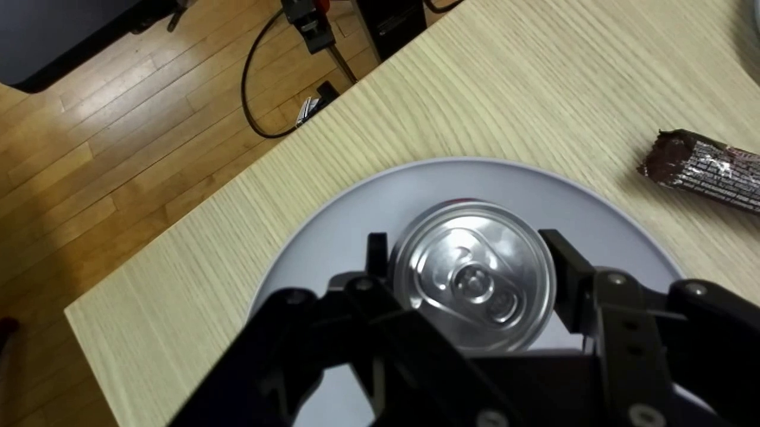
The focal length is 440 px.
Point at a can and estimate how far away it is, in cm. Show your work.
Pixel: (473, 276)
Endpoints: (411, 223), (545, 326)
Size in the image = sqrt((545 - 411)**2 + (326 - 223)**2) = 169 px
Actual size ~ 5.8 cm
Depth = focal length * actual size / size in the image = 440 * 5.8 / 169 = 15.1 cm
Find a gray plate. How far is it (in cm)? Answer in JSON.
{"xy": [383, 202], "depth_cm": 27.0}
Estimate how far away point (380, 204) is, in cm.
27.0
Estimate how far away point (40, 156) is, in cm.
136.9
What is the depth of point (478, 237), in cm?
15.7
